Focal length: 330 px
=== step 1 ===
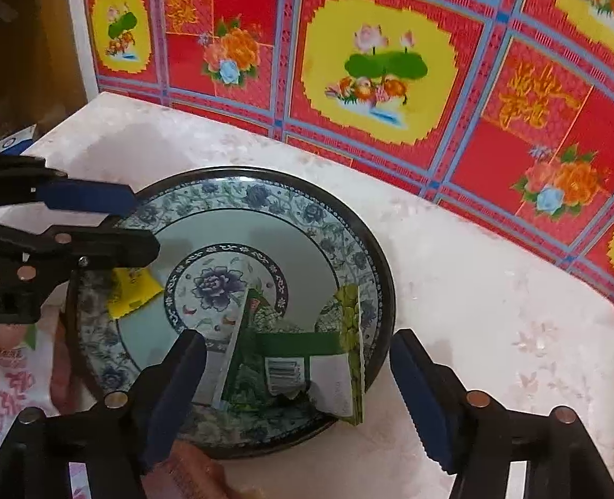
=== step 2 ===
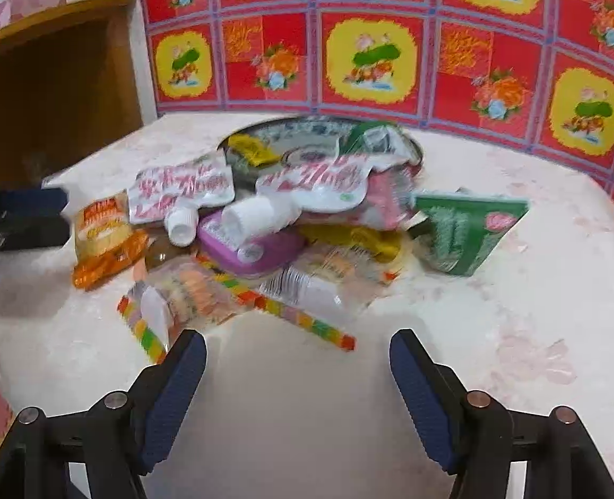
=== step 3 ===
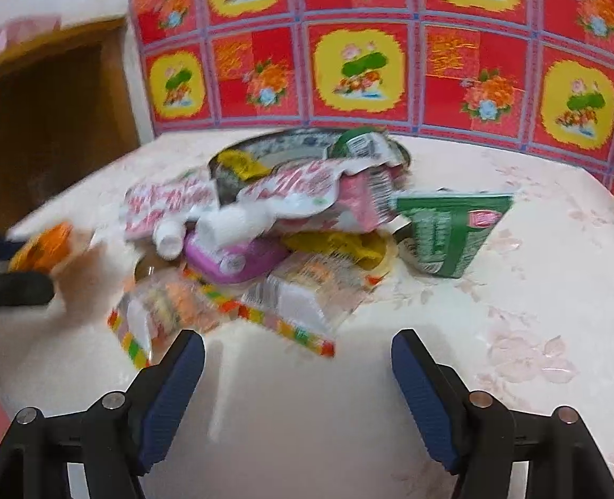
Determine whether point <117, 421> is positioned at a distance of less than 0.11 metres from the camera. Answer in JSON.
{"value": true}

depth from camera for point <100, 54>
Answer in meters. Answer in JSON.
{"value_m": 0.404}

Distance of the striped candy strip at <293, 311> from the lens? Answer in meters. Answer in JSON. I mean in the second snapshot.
{"value_m": 0.140}

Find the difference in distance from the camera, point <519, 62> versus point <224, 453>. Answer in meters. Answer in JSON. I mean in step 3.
{"value_m": 0.182}

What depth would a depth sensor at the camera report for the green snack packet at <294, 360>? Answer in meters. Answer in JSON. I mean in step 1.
{"value_m": 0.111}

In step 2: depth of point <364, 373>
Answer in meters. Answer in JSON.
{"value_m": 0.123}

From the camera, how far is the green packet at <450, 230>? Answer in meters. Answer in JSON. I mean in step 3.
{"value_m": 0.137}

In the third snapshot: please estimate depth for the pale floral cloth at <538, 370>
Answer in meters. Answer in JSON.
{"value_m": 0.107}

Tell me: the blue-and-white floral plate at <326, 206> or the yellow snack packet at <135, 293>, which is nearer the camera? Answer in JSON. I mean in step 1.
{"value": "yellow snack packet"}

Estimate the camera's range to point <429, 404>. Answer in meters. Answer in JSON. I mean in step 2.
{"value_m": 0.077}

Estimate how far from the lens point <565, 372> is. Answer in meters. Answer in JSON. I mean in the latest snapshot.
{"value_m": 0.103}

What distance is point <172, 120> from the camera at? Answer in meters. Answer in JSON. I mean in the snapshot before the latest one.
{"value_m": 0.434}

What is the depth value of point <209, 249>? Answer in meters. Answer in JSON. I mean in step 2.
{"value_m": 0.165}

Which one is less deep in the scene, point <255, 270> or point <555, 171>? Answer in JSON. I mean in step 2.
{"value": "point <255, 270>"}

